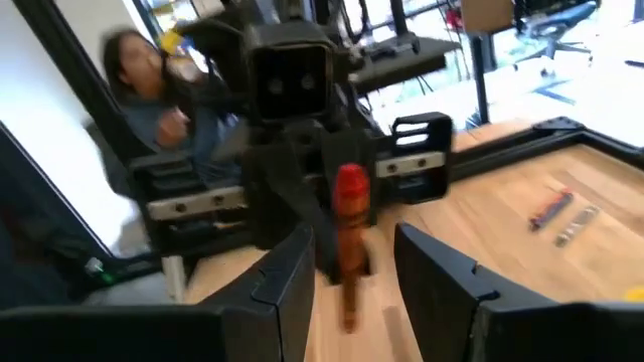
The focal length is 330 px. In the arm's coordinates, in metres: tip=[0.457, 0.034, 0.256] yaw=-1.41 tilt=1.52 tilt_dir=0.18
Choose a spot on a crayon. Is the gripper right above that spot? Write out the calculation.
Crayon: pixel (350, 217)
Going straight down, the gripper lands at: (360, 236)
Gap right in the picture ≈ -0.001 m
Gap up in the picture ≈ -0.005 m (as if seen from straight overhead; perspective puts the point's pixel above the landing spot)
Picture right, in the arm's axes = (cos(yaw), sin(yaw)) = (cos(-1.41), sin(-1.41)) = (0.160, -0.987)
Picture up, in the arm's axes = (-sin(yaw), cos(yaw)) = (0.987, 0.160)
Move = gap right × picture right + gap up × picture up = -0.001 × (0.160, -0.987) + (-0.005) × (0.987, 0.160) = (-0.005, 0.000) m
Target = tip + move = (0.457, 0.034) + (-0.005, 0.000) = (0.452, 0.034) m
Length of the move = √((-0.005)² + 0.000²) = 0.005 m
Lined up (within 0.02 m)? 0.005 < 0.02, so yes
